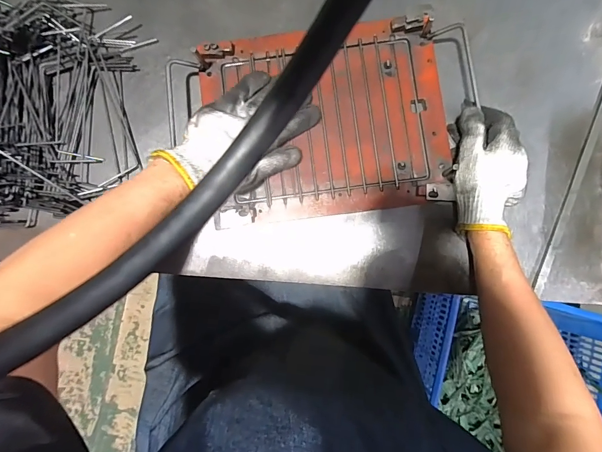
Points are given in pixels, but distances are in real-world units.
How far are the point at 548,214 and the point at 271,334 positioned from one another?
16.02 inches

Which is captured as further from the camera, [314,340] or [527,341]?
[314,340]

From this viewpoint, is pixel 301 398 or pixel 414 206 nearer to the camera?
pixel 301 398

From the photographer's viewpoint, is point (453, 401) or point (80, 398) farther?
point (80, 398)

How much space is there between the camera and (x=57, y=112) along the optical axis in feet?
1.50

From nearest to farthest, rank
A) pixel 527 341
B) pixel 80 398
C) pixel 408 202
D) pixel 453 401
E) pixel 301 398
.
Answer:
pixel 301 398, pixel 527 341, pixel 408 202, pixel 453 401, pixel 80 398

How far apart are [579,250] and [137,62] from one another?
0.62 metres

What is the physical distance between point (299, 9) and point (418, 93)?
0.20m

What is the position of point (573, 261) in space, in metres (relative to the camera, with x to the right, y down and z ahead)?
(0.338, 0.044, 0.406)

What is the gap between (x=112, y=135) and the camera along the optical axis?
1.508ft

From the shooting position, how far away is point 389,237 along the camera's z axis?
424 millimetres

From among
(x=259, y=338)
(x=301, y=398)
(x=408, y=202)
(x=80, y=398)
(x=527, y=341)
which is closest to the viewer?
(x=301, y=398)

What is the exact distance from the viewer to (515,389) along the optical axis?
1.030ft

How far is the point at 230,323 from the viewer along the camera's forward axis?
0.53 meters

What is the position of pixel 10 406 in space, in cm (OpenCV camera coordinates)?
(-16.4, 10.2, 20.0)

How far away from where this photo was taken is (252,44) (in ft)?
1.46

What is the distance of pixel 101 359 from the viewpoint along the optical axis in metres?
1.16

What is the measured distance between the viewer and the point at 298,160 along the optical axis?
0.42 meters

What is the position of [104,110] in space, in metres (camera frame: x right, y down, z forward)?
(-0.262, -0.155, 0.462)

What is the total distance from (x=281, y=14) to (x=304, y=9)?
0.03 meters

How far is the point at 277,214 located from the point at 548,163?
13.76 inches

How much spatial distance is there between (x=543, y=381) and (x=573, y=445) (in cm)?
4.9

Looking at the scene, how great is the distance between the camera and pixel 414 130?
421 millimetres
